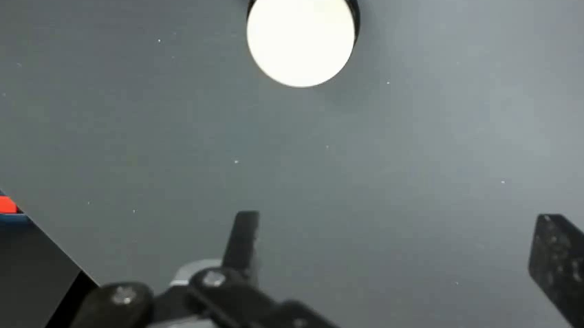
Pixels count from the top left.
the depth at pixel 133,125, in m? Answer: 0.414m
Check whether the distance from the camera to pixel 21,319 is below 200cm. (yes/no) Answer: yes
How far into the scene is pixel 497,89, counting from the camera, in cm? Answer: 38.1cm
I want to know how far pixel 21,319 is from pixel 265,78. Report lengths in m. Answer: 0.785m
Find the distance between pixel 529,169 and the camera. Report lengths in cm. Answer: 41.0cm
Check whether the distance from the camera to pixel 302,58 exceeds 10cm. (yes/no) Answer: yes
